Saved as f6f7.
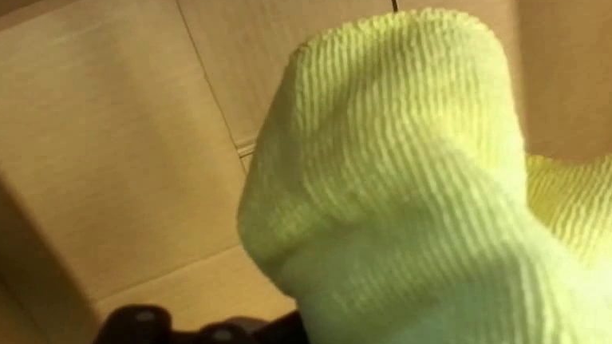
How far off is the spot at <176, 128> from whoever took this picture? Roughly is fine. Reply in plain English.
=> Judging by eye, the spot at <176, 128> is 32 cm from the camera.
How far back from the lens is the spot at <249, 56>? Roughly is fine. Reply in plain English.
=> The camera's distance to the spot at <249, 56> comes out to 32 cm.
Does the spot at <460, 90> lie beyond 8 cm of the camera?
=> Yes.
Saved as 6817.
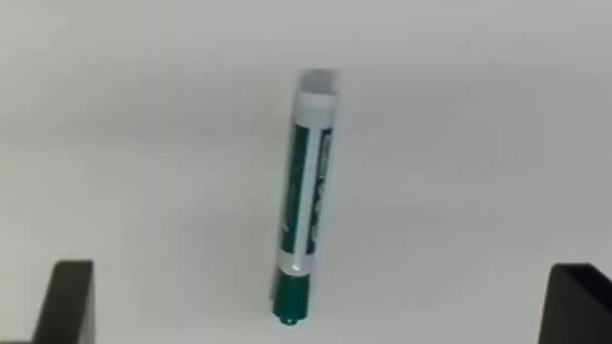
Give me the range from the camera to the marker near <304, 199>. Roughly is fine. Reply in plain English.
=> The range from the camera to the marker near <304, 199> is 43 cm.
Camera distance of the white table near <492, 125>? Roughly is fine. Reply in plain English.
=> Seen from the camera, the white table near <492, 125> lies at a depth of 44 cm.
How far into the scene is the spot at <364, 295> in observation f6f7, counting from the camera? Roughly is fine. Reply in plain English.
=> The camera is separated from the spot at <364, 295> in observation f6f7 by 11 cm.
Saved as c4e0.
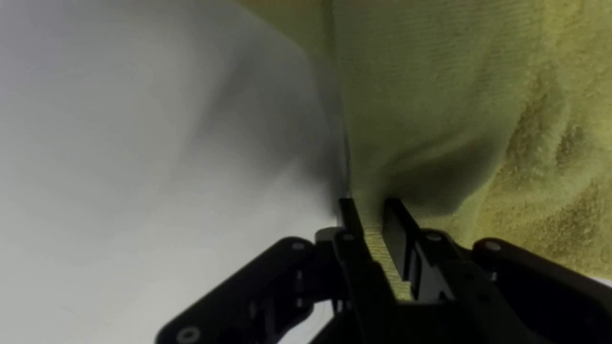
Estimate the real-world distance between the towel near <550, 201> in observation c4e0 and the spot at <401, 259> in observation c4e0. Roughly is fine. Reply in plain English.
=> The segment joining the towel near <550, 201> in observation c4e0 and the spot at <401, 259> in observation c4e0 has a length of 8 cm.
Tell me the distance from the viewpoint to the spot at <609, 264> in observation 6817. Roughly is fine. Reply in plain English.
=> The depth at the spot at <609, 264> in observation 6817 is 49 cm.
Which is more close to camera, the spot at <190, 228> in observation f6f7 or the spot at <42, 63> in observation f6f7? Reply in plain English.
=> Of the spot at <190, 228> in observation f6f7 and the spot at <42, 63> in observation f6f7, nearest the camera position is the spot at <42, 63> in observation f6f7.
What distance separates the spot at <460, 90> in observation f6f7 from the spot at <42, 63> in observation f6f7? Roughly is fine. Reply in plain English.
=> From the spot at <460, 90> in observation f6f7 to the spot at <42, 63> in observation f6f7 it is 24 cm.
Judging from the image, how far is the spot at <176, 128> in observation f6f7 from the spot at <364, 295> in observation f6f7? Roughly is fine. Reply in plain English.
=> distance from the spot at <176, 128> in observation f6f7 to the spot at <364, 295> in observation f6f7 is roughly 24 cm
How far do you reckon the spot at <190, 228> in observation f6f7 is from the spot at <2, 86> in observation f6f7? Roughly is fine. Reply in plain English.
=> Measured point to point, the spot at <190, 228> in observation f6f7 and the spot at <2, 86> in observation f6f7 are 13 cm apart.
